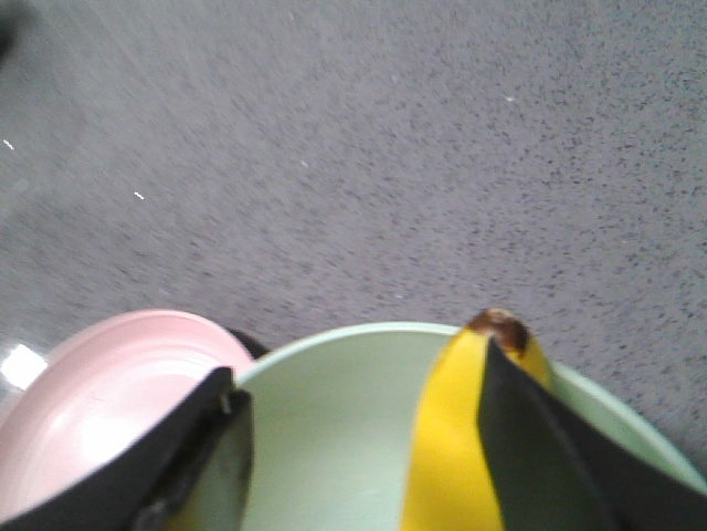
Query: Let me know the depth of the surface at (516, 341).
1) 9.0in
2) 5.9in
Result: 2
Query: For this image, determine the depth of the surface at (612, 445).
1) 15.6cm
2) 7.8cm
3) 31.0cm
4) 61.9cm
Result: 2
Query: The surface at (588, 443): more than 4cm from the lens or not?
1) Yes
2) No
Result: 1
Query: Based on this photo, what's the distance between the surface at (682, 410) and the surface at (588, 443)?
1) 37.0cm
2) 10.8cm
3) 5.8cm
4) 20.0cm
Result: 4
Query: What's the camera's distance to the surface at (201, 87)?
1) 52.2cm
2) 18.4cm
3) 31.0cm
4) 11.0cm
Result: 1
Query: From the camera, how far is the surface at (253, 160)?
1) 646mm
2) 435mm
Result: 2
